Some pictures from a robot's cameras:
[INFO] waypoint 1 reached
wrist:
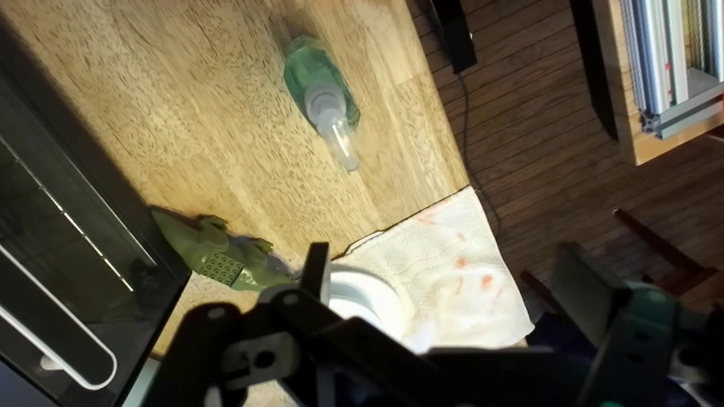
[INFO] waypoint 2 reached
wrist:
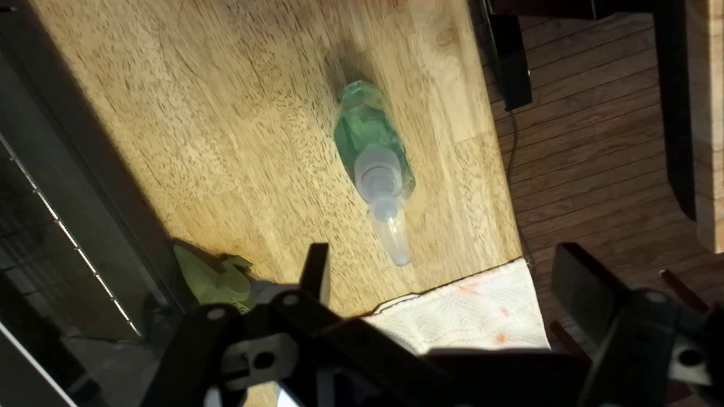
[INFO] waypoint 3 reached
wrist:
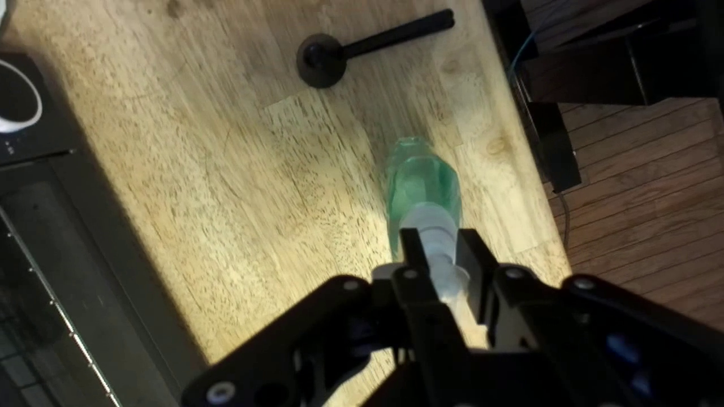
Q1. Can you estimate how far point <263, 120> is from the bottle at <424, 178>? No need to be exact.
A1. Just about 151mm.

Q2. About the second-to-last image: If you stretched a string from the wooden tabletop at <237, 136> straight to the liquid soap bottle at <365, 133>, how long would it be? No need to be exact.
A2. 154mm or so.

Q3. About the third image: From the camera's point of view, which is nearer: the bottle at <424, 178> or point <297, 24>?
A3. I'd say the bottle at <424, 178>.

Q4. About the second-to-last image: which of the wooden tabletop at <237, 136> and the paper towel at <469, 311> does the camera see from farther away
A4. My answer is the paper towel.

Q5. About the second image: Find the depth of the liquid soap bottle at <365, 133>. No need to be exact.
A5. About 242mm.

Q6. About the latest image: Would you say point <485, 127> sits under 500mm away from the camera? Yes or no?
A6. Yes

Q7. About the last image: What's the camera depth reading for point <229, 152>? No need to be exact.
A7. It's 316mm away.

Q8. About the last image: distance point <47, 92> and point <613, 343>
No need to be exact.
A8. 357mm

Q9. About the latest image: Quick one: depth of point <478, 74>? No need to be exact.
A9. Its depth is about 292mm.

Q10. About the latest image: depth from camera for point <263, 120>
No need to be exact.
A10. Maybe 308mm.

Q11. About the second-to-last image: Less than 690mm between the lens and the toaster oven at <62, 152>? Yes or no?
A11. Yes

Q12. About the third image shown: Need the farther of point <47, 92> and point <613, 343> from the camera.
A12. Point <47, 92> is deeper.

